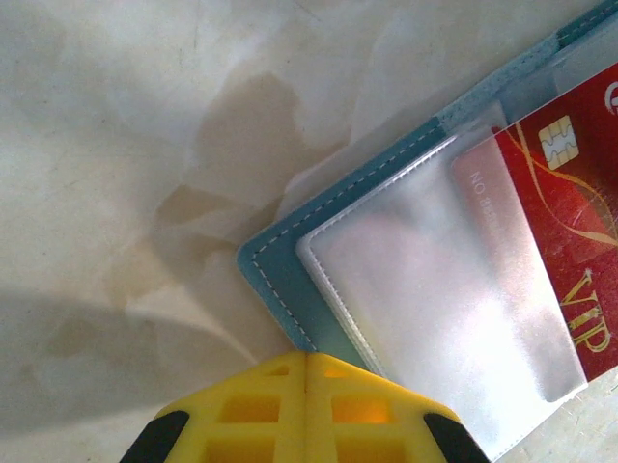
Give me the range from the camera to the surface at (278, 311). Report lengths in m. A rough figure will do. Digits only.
0.09

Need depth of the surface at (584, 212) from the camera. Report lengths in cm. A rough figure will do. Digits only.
11

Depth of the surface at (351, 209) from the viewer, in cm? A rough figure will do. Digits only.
9

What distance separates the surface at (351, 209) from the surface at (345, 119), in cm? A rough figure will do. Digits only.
2

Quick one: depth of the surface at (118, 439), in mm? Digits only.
87

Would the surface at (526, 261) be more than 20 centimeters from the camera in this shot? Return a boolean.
false

